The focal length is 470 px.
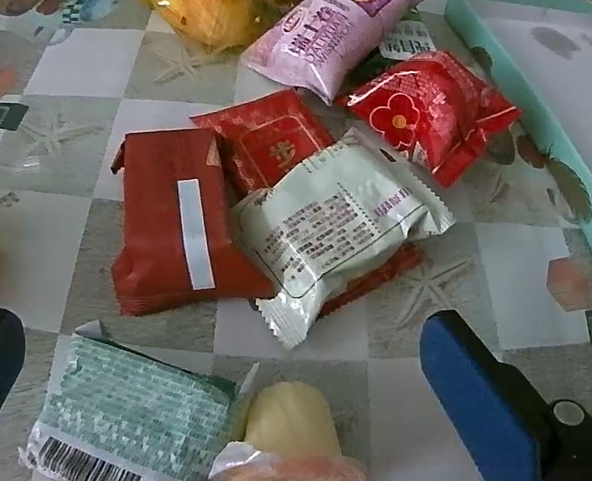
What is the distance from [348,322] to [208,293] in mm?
59

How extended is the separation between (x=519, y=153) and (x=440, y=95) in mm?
90

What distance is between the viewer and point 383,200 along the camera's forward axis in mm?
187

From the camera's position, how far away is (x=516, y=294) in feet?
0.685

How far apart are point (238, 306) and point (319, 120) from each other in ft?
0.337

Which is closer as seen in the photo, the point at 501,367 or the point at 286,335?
the point at 501,367

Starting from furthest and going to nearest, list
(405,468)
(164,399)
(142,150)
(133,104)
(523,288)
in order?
1. (133,104)
2. (523,288)
3. (142,150)
4. (405,468)
5. (164,399)

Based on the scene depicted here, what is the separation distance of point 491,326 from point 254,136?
0.142m

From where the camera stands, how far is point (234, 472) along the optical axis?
0.126 meters

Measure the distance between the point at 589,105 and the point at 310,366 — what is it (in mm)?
292

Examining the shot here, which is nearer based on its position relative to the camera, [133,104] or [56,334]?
[56,334]

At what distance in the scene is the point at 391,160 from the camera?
0.674 feet

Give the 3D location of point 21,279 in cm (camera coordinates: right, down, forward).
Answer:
(-11.5, 2.0, 17.5)

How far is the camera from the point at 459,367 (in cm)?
9.8

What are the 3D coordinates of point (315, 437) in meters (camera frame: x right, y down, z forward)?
(0.008, 0.060, 0.135)

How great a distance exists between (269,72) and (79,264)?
14.8cm

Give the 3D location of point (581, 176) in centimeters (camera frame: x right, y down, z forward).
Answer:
(16.1, -2.9, 22.5)

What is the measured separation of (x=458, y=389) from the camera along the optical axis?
3.82 inches

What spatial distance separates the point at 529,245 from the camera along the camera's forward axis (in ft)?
0.740

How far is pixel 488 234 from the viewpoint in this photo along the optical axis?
225 mm

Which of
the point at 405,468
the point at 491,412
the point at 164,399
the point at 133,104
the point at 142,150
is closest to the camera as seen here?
the point at 491,412

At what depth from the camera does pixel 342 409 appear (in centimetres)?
17.3

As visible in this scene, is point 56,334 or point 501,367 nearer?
point 501,367
